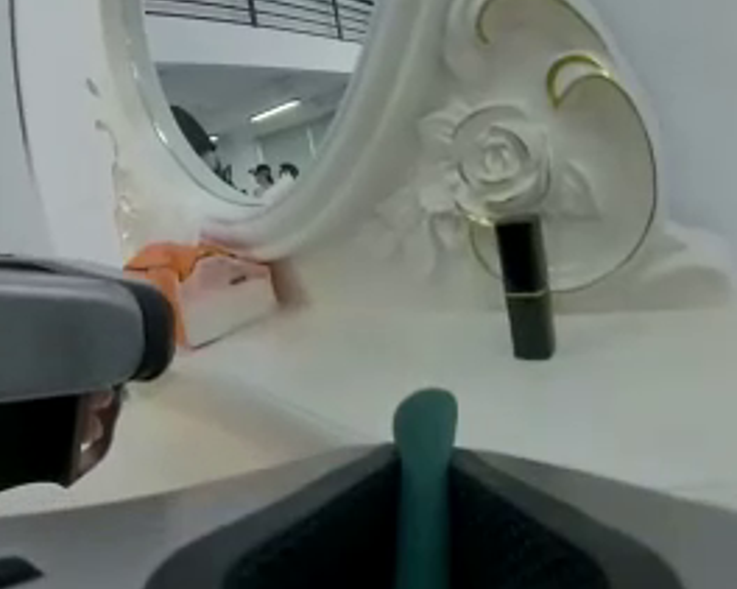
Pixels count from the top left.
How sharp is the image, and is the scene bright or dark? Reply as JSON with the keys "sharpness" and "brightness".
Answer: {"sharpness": "slightly blurry", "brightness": "bright"}
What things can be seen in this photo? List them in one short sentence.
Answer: There is a mirror in an ornate white frame, a black tube with a gold band, an orange and white box-like object, a green stick and parts of a gripper.
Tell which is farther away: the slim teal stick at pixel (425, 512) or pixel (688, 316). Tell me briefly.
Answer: Pixel (688, 316) sits farther back.
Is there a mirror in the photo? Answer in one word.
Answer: Yes
